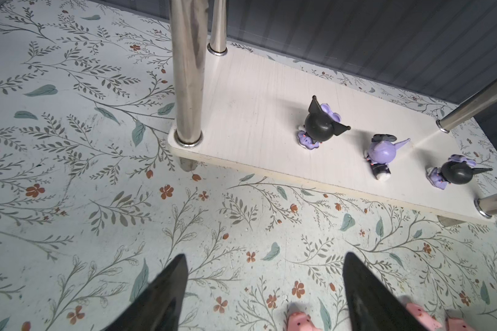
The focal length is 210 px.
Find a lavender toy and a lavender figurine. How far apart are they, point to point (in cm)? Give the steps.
Lavender toy: pixel (380, 155), depth: about 27.8 cm
Lavender figurine: pixel (456, 171), depth: about 29.2 cm
Gap across the image: about 11.7 cm
Depth gap = 29.2 - 27.8 = 1.4 cm
Total distance = sqrt(gap across the image^2 + depth gap^2) = sqrt(11.7^2 + 1.4^2) = 11.8 cm
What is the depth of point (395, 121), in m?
0.379
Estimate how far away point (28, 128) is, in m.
0.246
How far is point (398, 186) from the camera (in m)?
0.298
